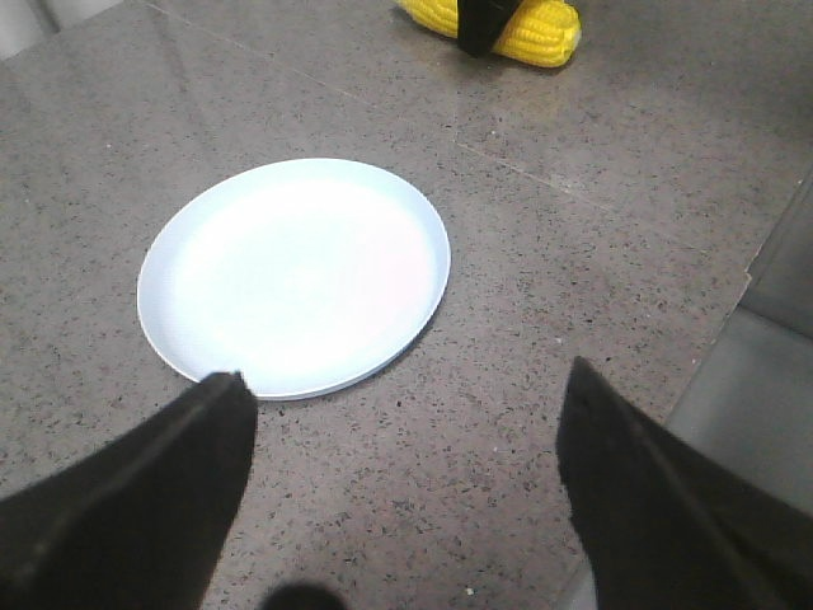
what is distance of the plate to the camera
38.6 cm
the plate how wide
18.2 cm
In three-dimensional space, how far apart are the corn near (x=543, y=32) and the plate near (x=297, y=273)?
27.3 cm
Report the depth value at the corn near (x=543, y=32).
48.4 cm
